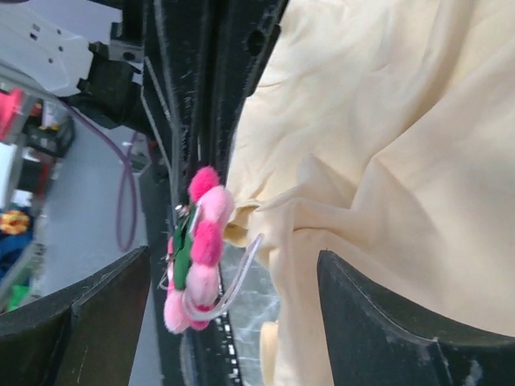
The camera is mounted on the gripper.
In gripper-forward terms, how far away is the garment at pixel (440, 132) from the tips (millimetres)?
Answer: About 129 mm
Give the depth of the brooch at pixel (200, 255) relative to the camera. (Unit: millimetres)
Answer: About 138 mm
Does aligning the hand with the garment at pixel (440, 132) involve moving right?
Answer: Yes
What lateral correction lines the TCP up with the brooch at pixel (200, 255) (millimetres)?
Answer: Left 11 mm
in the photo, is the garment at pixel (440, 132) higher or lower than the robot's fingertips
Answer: Higher
